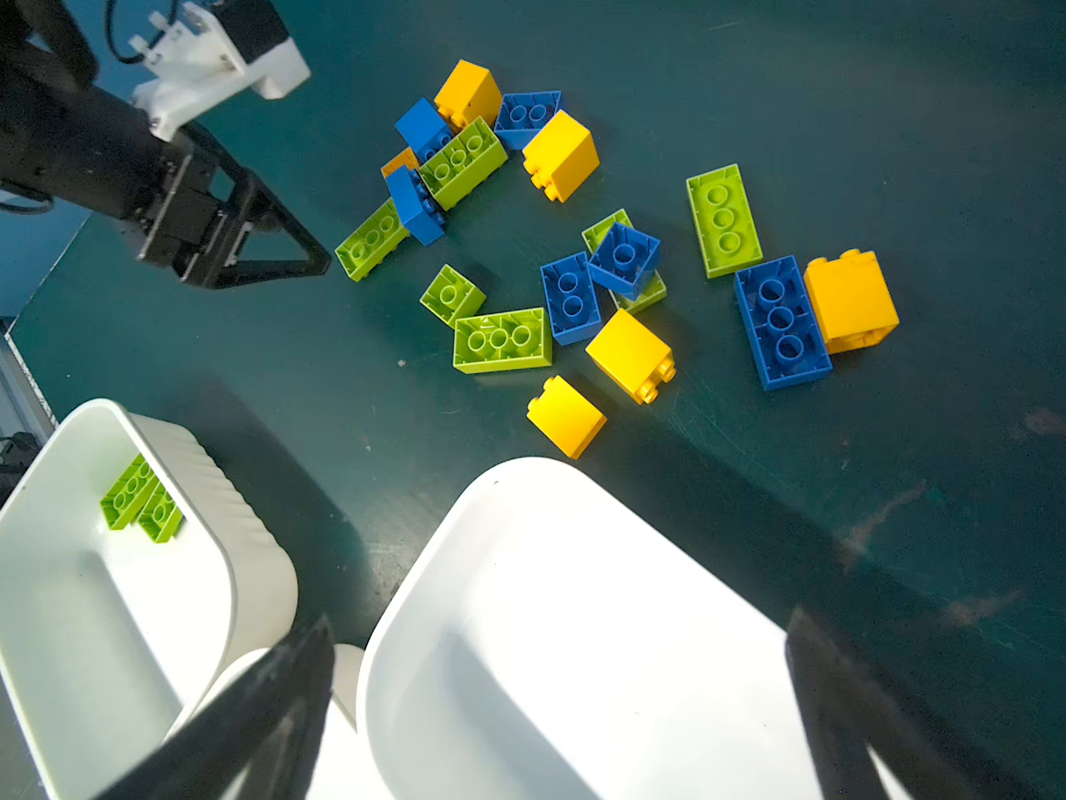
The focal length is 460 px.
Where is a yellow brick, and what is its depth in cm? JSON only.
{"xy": [562, 414], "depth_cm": 28.0}
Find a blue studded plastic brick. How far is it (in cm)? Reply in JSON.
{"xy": [788, 346], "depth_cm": 25.2}
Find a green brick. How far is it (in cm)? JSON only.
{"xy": [716, 191], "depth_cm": 28.9}
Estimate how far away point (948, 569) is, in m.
0.217
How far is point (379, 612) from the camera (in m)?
0.301
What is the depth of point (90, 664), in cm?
32.7
